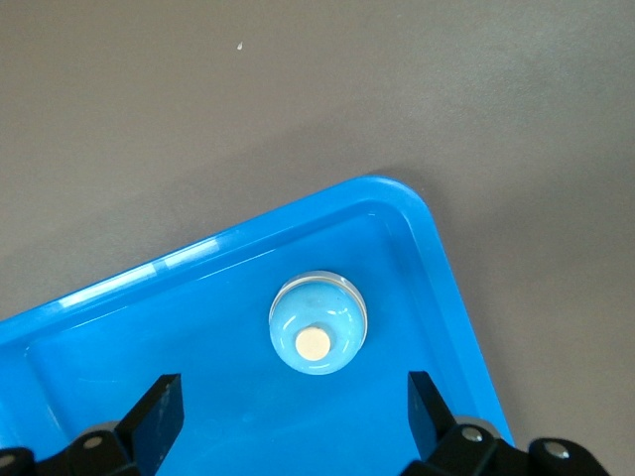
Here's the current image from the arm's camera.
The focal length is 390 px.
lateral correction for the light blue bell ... right by 1.0 cm
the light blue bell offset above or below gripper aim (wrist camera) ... up by 0.5 cm
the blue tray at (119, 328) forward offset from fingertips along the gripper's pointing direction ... 11.0 cm
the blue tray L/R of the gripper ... left
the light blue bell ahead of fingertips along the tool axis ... 5.9 cm
